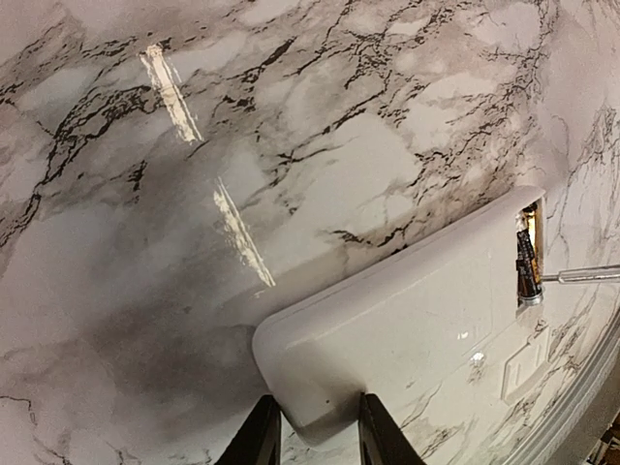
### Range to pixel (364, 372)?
Approximately 90mm.

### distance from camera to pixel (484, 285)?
Approximately 105mm.

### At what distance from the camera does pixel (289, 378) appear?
Approximately 81mm.

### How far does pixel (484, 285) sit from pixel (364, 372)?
Approximately 53mm.

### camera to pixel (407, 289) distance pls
Approximately 90mm.

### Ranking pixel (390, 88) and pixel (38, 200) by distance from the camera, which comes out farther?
Pixel (390, 88).

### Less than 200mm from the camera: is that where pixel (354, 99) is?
Yes.

